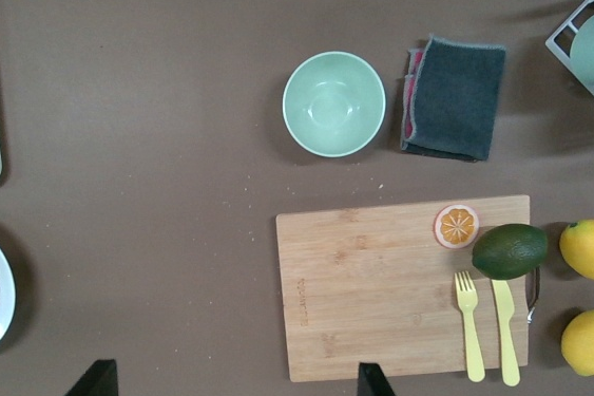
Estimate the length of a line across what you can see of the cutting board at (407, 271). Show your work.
Actual size: about 23.7 cm
Edges: (402, 205), (416, 373)
Size in pixels = sqrt((416 - 402)^2 + (373 - 205)^2) = 169 px
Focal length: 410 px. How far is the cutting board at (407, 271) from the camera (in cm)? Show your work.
Depth = focal length * actual size / size in pixels = 410 * 23.7 / 169 = 57.5 cm
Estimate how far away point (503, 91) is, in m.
0.517
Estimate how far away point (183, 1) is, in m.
0.517
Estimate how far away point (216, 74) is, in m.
0.528
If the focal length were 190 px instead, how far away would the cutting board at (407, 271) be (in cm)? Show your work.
Depth = focal length * actual size / size in pixels = 190 * 23.7 / 169 = 26.6 cm
